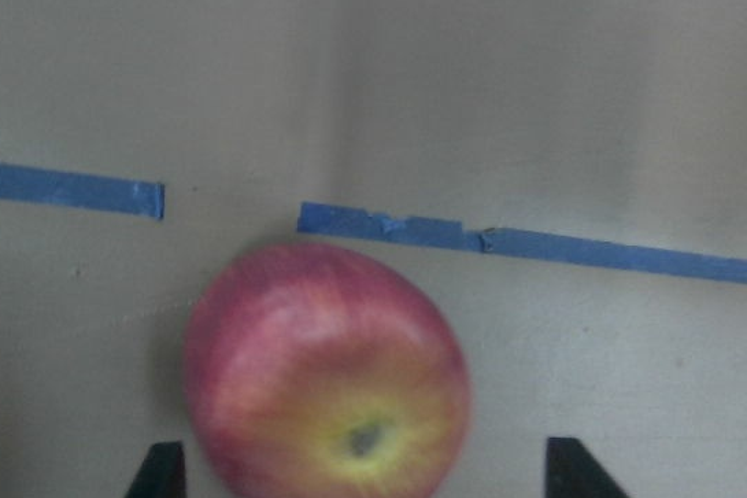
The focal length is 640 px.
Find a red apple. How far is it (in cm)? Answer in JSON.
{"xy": [328, 386], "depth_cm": 16.9}
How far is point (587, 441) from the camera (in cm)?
24.9
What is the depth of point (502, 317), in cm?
23.2
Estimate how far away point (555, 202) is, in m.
0.232
